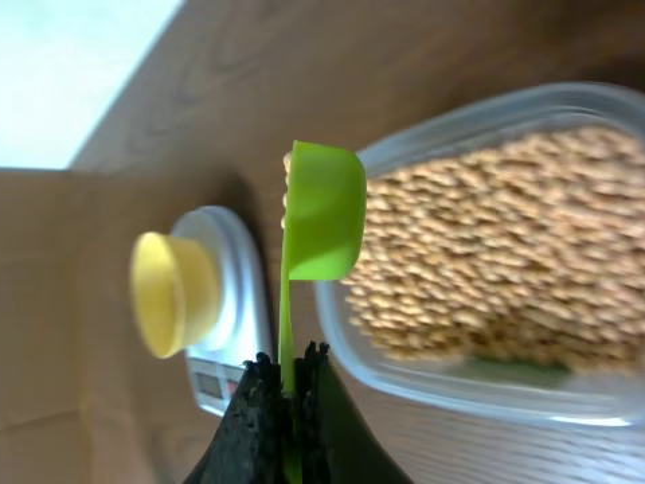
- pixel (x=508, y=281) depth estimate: 19.3 centimetres.
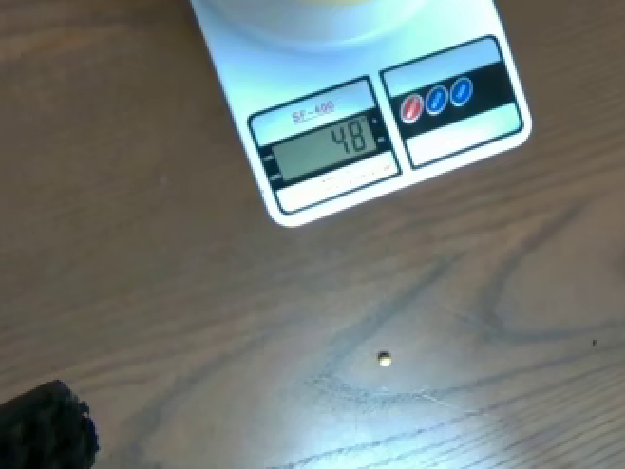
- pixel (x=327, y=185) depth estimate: 32.8 centimetres.
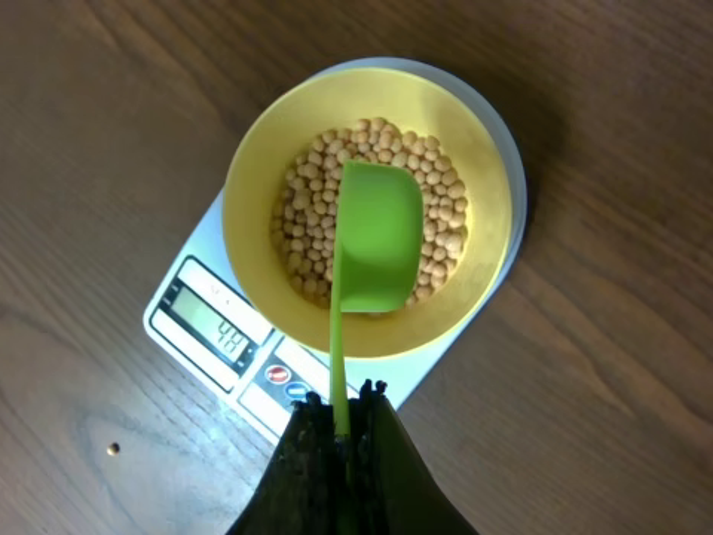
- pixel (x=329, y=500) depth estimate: 6.1 centimetres.
